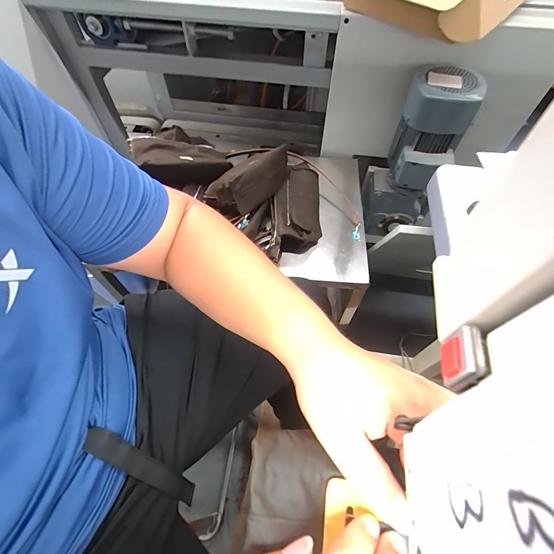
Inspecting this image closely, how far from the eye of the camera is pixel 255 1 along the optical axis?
2.439ft

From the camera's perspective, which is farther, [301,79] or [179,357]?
[301,79]

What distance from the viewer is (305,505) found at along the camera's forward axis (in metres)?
0.192

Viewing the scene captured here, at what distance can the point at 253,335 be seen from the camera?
0.274 m

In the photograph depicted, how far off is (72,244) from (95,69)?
0.971 metres

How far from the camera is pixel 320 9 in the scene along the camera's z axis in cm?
69.0

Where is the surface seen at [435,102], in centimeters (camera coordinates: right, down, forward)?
(33.8, -37.0, 64.0)

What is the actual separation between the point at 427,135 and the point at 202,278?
67.1 centimetres

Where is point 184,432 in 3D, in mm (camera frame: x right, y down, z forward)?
(-125, 211, 408)

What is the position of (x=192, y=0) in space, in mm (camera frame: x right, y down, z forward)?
(-211, -689, 751)

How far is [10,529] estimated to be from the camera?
0.226m

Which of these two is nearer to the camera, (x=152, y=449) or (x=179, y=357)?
(x=152, y=449)

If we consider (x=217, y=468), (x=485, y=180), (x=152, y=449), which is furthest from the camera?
(x=217, y=468)

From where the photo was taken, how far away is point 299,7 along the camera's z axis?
71.1 cm

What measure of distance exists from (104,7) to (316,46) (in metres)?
0.552

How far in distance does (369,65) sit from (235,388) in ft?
2.681

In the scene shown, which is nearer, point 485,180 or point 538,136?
point 538,136

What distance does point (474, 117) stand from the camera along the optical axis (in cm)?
61.4

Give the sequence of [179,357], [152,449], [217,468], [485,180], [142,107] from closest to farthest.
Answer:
[152,449]
[179,357]
[485,180]
[217,468]
[142,107]

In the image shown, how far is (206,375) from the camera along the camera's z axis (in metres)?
0.449

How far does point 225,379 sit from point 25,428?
267 mm

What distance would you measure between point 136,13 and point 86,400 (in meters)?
0.949

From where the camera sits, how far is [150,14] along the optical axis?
782 mm
